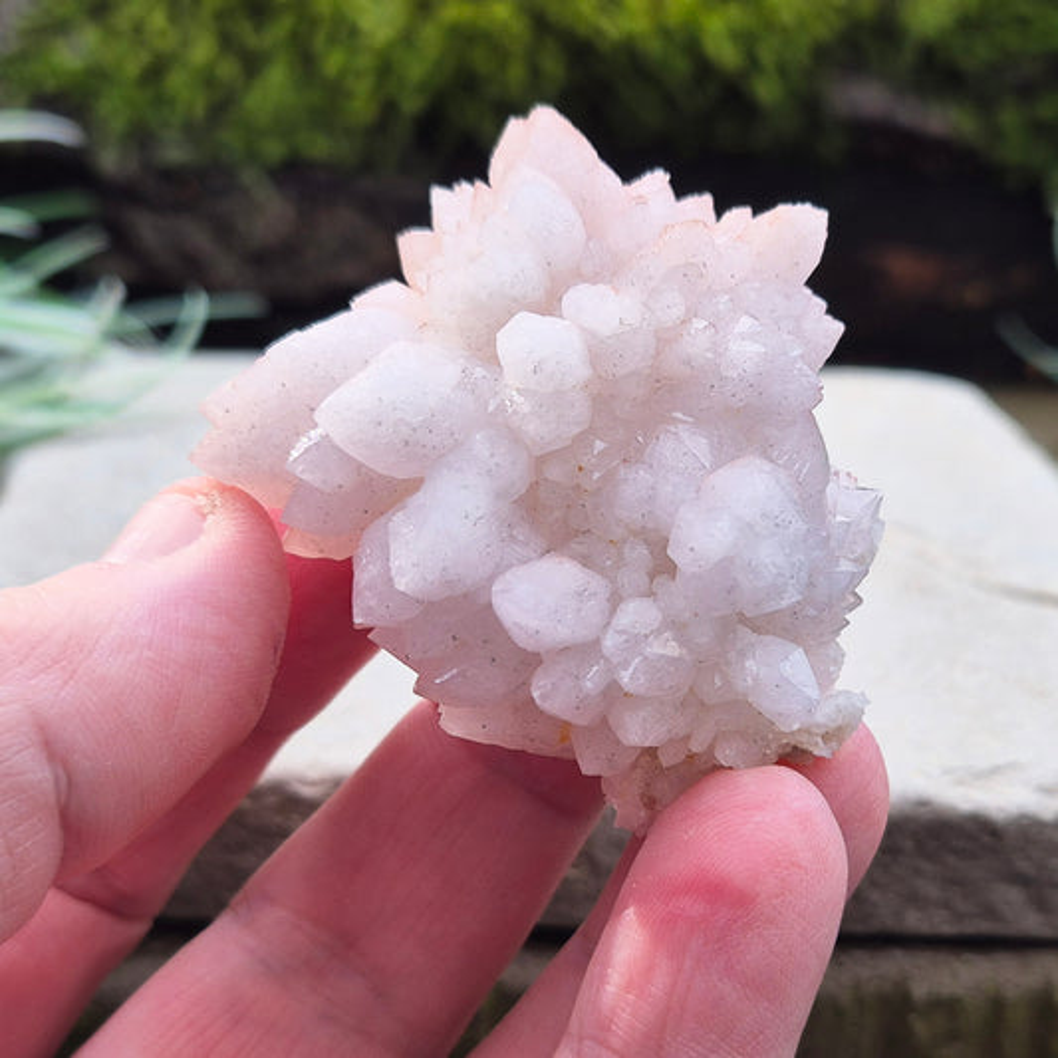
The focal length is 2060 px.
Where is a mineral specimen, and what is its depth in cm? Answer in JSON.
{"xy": [582, 471], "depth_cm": 16.0}
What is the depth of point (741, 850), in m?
0.151
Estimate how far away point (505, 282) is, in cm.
15.8
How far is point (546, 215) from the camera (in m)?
0.160
